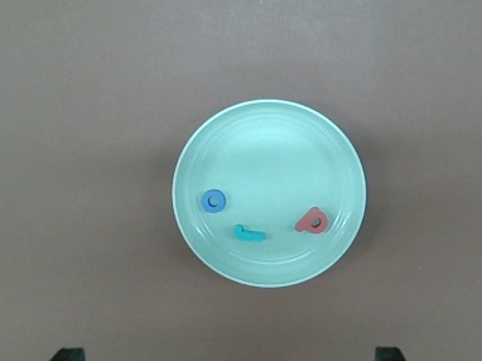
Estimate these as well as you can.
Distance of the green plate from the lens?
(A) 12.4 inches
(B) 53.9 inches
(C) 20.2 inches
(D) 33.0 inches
C
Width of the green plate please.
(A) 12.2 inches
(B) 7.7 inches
B
